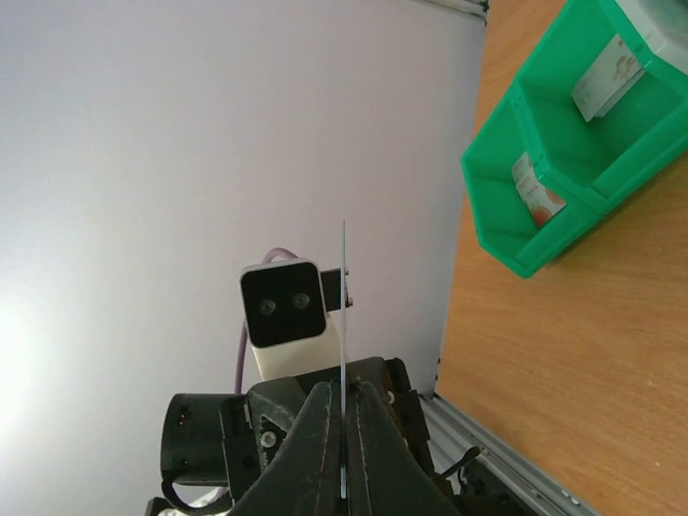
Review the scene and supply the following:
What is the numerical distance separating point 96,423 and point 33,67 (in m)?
0.539

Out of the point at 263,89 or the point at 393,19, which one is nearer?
the point at 263,89

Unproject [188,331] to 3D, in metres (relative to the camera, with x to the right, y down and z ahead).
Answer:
(-0.246, 0.124, 0.681)

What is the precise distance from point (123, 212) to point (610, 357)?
2.162 feet

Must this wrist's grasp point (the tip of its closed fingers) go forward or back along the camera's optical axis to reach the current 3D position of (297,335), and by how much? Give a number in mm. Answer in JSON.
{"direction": "forward", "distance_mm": 127}

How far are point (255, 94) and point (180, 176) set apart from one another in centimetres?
18.4

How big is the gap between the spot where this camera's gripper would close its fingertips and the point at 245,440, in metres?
0.141

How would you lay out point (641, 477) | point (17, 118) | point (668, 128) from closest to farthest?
point (668, 128)
point (641, 477)
point (17, 118)

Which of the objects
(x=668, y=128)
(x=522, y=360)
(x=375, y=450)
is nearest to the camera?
(x=375, y=450)

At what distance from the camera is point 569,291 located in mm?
446

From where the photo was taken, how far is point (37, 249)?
0.617 meters

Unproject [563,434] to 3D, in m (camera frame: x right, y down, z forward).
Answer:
(0.226, 0.183, 0.425)

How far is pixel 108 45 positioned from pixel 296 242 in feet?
1.356

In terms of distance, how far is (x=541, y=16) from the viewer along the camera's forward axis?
1.854 feet

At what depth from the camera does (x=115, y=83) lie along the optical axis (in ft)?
2.092

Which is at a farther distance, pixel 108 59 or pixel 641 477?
pixel 108 59

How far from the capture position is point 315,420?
7.2 centimetres

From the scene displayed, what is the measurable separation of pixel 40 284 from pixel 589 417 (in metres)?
0.727

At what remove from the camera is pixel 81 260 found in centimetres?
63.3

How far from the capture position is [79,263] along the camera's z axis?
633 mm

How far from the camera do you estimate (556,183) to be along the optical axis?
1.275 ft

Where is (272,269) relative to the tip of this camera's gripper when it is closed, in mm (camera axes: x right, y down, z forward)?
(-36, -26, 124)

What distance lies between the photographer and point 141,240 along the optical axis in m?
0.656

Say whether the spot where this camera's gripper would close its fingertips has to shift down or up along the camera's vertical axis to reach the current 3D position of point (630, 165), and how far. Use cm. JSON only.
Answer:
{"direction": "up", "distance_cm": 10.8}

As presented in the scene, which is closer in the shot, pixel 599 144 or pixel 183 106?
pixel 599 144

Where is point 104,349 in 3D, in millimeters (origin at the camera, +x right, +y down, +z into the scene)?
(-365, 147, 649)

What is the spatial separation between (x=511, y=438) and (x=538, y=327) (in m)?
0.138
